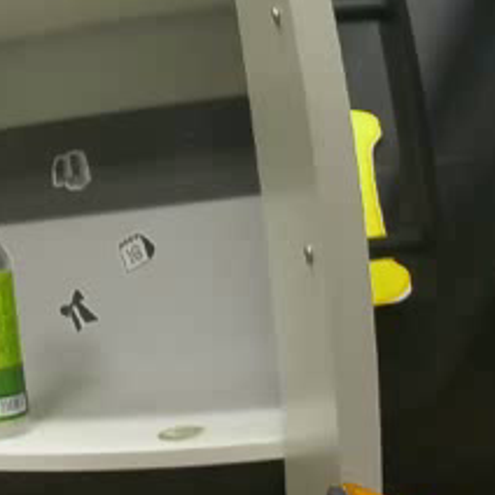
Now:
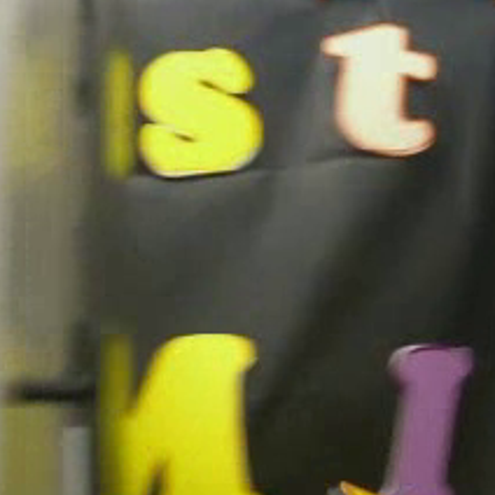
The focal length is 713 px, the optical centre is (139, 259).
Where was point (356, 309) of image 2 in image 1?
[470, 86]
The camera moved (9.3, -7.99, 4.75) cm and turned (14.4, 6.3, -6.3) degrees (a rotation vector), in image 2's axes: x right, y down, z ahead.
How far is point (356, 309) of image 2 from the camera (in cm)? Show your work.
In image 1: (470, 86)
Lens distortion: too large to triangulate
Estimated depth ≈ 96.5 cm
